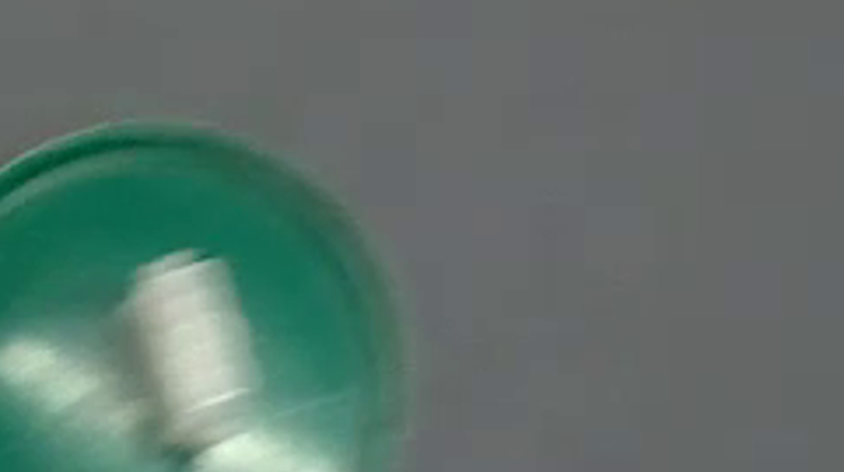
Mirror this picture across its vertical midline: is the white terminal now right or left of centre?

right

In normalised coordinates running from -1 at the right edge to +1 at the left edge, is the white terminal's horizontal coordinate positive or negative?

positive

